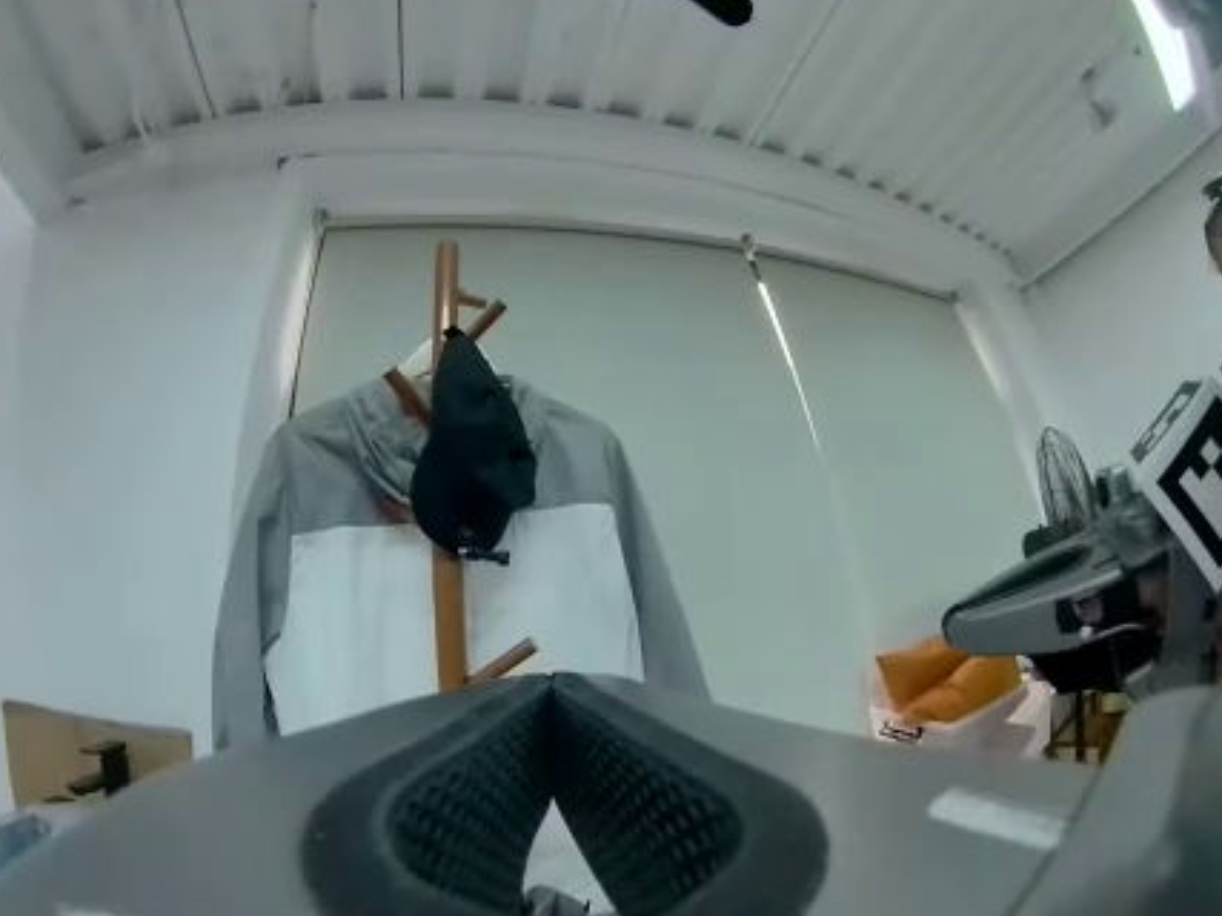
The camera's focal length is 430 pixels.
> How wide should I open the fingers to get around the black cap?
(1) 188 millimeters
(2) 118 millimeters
2
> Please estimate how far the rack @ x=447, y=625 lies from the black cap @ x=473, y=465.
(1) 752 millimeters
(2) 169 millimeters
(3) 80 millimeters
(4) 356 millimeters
2
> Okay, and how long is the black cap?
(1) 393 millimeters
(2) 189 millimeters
2
